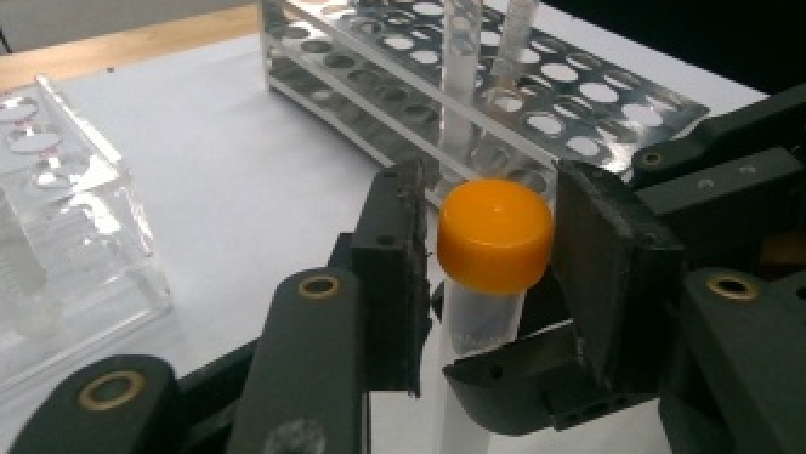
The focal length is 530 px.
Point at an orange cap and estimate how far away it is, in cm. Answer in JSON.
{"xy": [496, 214], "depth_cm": 10.0}
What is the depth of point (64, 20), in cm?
130.7
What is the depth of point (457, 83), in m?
0.235
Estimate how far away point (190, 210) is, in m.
0.264
